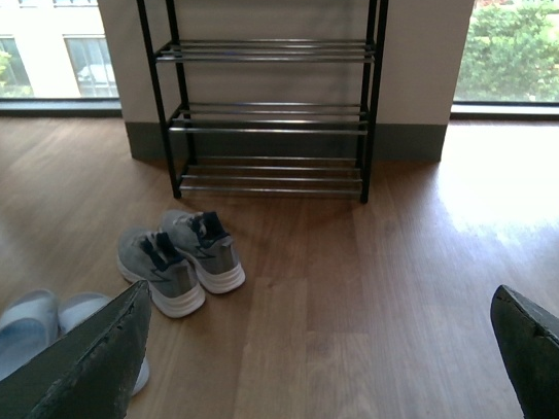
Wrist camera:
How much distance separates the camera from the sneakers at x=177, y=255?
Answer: Approximately 771 mm
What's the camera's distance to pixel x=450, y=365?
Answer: Approximately 663 mm
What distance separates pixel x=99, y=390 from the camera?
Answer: Approximately 78 mm
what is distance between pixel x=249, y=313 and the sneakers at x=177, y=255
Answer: Approximately 172 mm
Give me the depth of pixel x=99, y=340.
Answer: Approximately 77 mm
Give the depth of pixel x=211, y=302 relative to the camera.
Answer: Approximately 789 mm
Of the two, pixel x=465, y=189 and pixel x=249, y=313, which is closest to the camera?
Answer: Pixel x=249, y=313
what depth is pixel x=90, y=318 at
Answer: Approximately 82 mm
